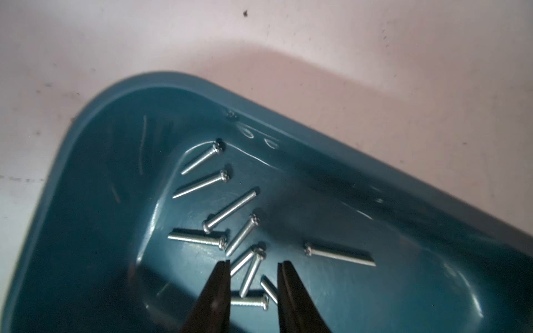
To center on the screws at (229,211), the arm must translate left.
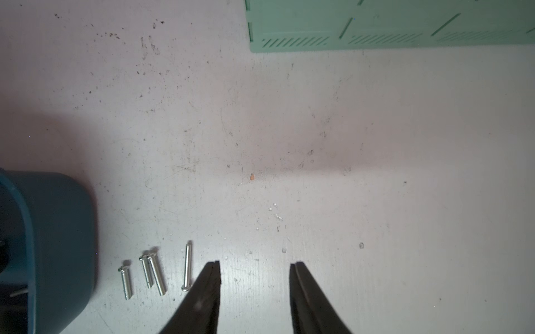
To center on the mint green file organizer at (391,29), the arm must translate right.
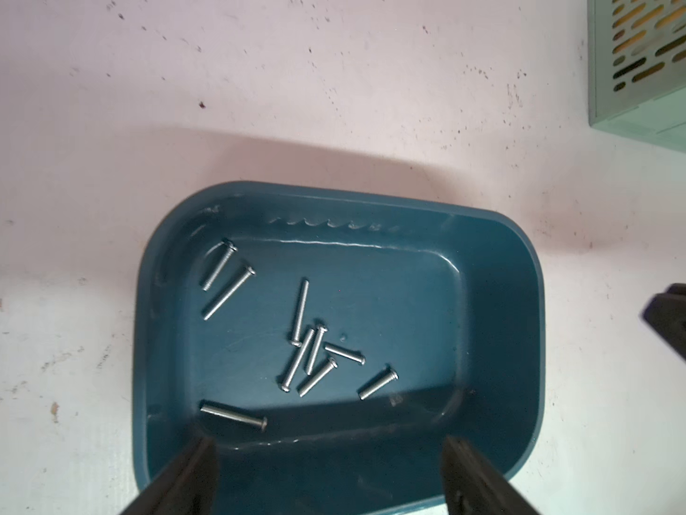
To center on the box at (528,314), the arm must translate right.
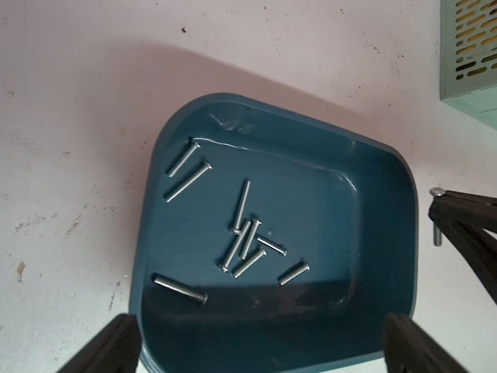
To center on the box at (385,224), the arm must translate right.
